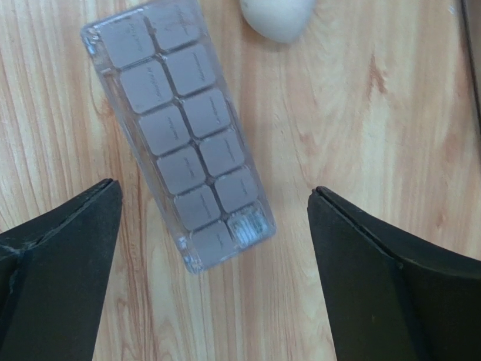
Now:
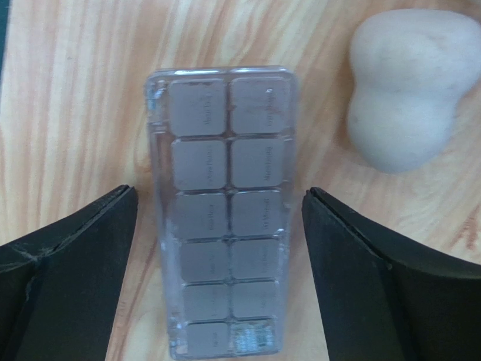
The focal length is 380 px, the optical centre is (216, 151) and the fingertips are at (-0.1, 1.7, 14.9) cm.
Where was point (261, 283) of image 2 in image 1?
[234, 172]
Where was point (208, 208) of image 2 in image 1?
[167, 121]
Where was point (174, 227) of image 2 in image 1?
[146, 149]
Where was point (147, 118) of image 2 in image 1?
[92, 64]
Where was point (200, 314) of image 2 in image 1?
[198, 221]
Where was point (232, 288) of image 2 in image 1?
[214, 186]
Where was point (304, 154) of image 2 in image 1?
[225, 57]
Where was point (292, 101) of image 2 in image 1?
[197, 12]
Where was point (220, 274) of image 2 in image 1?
[200, 176]
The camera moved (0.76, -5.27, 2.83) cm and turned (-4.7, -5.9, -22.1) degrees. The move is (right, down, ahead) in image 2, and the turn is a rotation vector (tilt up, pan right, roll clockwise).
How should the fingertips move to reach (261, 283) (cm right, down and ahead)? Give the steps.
In image 1: (234, 172)
Lens distortion: small
With the camera's turn undone = (234, 172) rotated by (4.7, 5.9, 22.1) degrees = (269, 154)
Shift in y = 154 - 283 = -129 px
Pixels from centre = 154 - 151 = 3 px
Depth = (focal length × move down - pixels from centre × move ahead) / shift = (380 × (-5.27) - 3 × 2.83) / (-129) = (-2002.6 - 8.49) / (-129) = -2011.09 / (-129) = 15.6 cm
Right of the camera = (x - centre x) × depth / focal length = (261 - 216) × 15.6 / 380 = 1.8 cm
Down from the camera = (y - centre y) × depth / focal length = (283 - 151) × 15.6 / 380 = 5.4 cm
From the fingertips = (right, down, depth) - fingertips = (1.8, 5.4, 15.6) - (-0.1, 1.7, 14.9) = (1.9, 3.7, 0.7) cm
Is that point where the fingertips would close? no
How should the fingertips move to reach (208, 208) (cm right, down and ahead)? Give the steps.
In image 1: (167, 121)
Lens distortion: small
With the camera's turn undone = (167, 121) rotated by (4.7, 5.9, 22.1) degrees = (226, 81)
Shift in y = 81 - 208 = -127 px
Pixels from centre = 81 - 151 = -70 px
Depth = (focal length × move down - pixels from centre × move ahead) / shift = (380 × (-5.27) - (-70) × 2.83) / (-127) = (-2002.6 - (-198.1)) / (-127) = -1804.5 / (-127) = 14.2 cm
Right of the camera = (x - centre x) × depth / focal length = (208 - 216) × 14.2 / 380 = -0.3 cm
Down from the camera = (y - centre y) × depth / focal length = (208 - 151) × 14.2 / 380 = 2.1 cm
From the fingertips = (right, down, depth) - fingertips = (-0.3, 2.1, 14.2) - (-0.1, 1.7, 14.9) = (-0.2, 0.4, -0.7) cm
Is that point where the fingertips would close? yes
